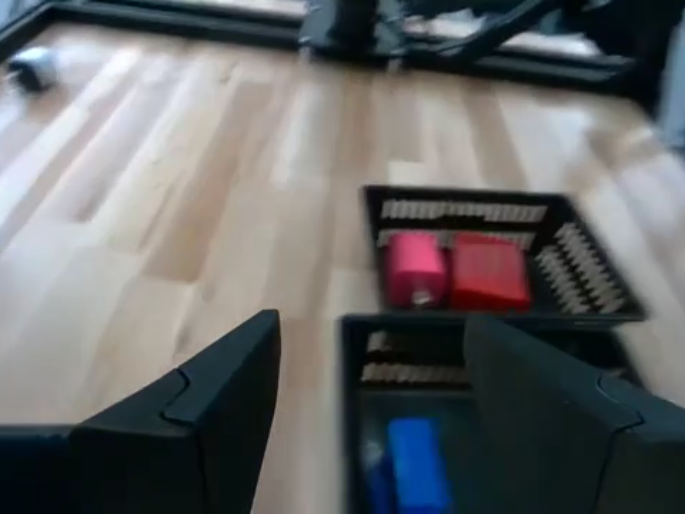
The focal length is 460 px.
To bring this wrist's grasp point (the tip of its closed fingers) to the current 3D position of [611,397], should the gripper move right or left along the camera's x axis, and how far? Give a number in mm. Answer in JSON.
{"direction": "right", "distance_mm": 30}

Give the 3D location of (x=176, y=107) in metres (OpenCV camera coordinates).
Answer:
(-0.170, -0.153, 0.470)

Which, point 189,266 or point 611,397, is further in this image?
point 189,266

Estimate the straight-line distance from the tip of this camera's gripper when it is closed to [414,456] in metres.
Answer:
0.10

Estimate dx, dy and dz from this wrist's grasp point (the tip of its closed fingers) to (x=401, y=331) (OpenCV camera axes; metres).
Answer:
(0.024, 0.021, 0.141)

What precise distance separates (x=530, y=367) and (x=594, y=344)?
218mm

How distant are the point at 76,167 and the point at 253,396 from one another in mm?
383

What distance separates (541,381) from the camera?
0.08 meters

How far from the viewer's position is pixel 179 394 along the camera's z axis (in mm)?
67

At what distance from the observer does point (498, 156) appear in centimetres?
47.7

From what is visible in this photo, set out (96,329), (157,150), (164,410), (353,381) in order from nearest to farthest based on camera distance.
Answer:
(164,410) < (353,381) < (96,329) < (157,150)

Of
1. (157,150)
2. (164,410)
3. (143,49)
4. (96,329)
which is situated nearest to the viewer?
(164,410)

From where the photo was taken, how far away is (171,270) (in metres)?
0.32

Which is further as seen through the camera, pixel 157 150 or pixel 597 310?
pixel 157 150

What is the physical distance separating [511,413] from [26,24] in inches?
26.24

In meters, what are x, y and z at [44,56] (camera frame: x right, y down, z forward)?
(-0.298, -0.201, 0.455)

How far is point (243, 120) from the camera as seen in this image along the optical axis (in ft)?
1.53

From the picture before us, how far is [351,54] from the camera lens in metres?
0.58

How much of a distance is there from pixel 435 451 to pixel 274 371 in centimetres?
11.9

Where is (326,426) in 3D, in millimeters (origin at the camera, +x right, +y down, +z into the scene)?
(-9, 95, 257)

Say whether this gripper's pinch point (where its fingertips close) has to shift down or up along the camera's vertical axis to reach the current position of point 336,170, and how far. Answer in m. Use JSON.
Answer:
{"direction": "up", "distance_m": 0.099}

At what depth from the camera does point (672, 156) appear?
517mm

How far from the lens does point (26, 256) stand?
1.030 ft

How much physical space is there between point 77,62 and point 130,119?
0.470 ft

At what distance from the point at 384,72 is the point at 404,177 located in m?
0.22

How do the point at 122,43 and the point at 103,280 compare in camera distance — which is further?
the point at 122,43

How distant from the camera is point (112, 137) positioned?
1.383ft
